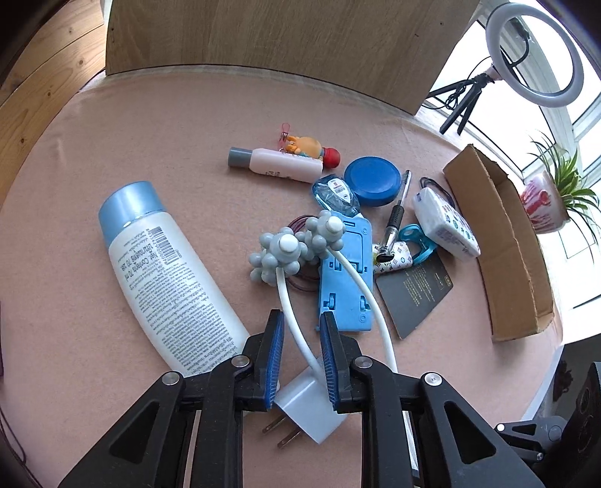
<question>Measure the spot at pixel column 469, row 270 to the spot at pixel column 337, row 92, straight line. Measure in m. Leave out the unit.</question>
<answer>0.304</answer>
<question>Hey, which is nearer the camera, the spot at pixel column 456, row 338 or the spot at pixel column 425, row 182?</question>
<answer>spot at pixel column 456, row 338</answer>
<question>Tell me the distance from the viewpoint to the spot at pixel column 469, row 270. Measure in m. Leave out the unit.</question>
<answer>0.217</answer>
